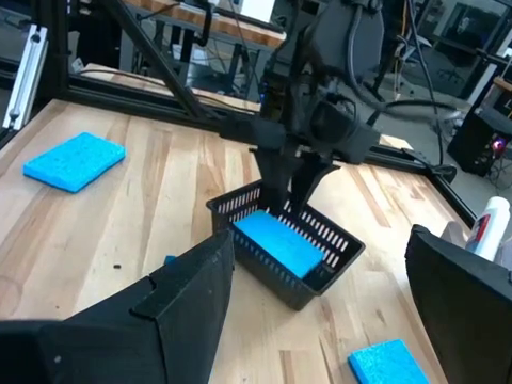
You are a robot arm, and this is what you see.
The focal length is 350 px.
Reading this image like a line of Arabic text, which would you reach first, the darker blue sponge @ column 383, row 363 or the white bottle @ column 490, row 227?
the white bottle
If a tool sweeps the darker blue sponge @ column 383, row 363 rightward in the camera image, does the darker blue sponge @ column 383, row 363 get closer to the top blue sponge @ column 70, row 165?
no
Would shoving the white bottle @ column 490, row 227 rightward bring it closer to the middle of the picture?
no
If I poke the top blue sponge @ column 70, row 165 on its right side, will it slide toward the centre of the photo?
no
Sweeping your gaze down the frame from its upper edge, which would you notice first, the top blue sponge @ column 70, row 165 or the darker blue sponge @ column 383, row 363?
the top blue sponge
